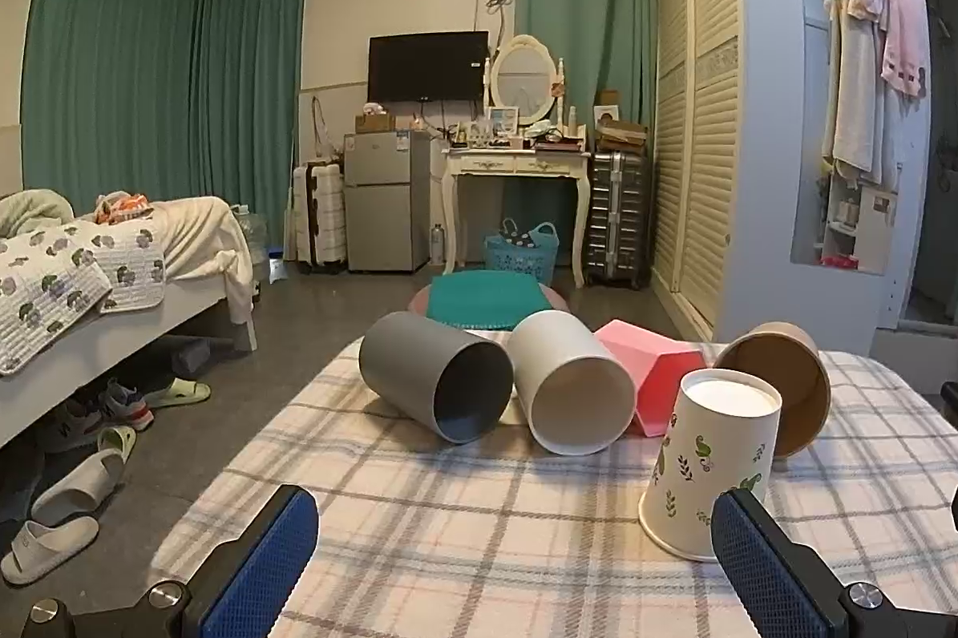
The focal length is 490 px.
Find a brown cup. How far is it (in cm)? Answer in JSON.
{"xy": [778, 351], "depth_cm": 33.7}
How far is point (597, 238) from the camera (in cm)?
248.9
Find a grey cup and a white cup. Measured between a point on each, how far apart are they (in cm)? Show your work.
Grey cup: at (461, 387), depth ≈ 36.2 cm
White cup: at (720, 442), depth ≈ 20.6 cm
Difference in the image plane ≈ 13.2 cm
Depth difference = 36.2 − 20.6 = 15.6 cm
Total distance = √(difference in the image plane² + depth difference²) = √(13.2² + 15.6²) = 20.4 cm
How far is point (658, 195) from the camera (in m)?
2.482
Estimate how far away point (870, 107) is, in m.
1.025
